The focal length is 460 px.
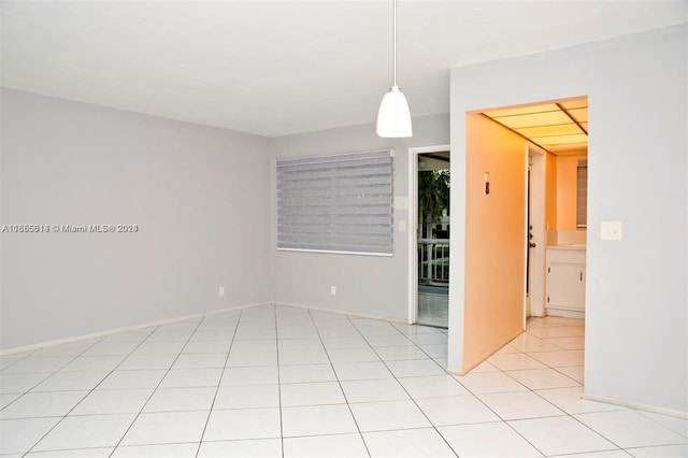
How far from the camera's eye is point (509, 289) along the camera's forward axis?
14.9 ft

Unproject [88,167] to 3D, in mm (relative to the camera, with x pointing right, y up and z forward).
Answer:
(-2587, 626, 4680)

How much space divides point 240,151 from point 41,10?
3.65m

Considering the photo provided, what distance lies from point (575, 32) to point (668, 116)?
765 mm

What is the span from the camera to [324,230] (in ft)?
20.1

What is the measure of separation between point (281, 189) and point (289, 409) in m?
4.00

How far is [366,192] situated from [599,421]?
11.8 feet

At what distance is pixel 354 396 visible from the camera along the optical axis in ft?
10.5

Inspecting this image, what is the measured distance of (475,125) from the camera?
12.1 ft

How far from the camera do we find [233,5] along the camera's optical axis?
253cm

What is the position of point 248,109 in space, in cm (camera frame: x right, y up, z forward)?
(-101, 127, 490)

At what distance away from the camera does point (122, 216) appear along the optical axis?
4.96 meters

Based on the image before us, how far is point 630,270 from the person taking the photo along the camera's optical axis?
2.96 meters

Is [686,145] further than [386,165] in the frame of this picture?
No

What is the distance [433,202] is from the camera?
7262mm

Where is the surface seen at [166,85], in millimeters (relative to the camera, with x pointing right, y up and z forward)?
(-1552, 1252, 4027)

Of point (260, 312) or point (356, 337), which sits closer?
point (356, 337)

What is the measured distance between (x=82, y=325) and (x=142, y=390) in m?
1.80

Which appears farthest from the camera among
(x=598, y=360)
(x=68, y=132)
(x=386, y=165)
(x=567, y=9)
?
(x=386, y=165)

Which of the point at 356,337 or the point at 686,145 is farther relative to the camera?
the point at 356,337

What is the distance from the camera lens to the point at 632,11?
259 cm

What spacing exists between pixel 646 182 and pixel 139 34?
334 cm

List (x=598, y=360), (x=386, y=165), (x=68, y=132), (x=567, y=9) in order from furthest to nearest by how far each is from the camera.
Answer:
(x=386, y=165) > (x=68, y=132) > (x=598, y=360) > (x=567, y=9)
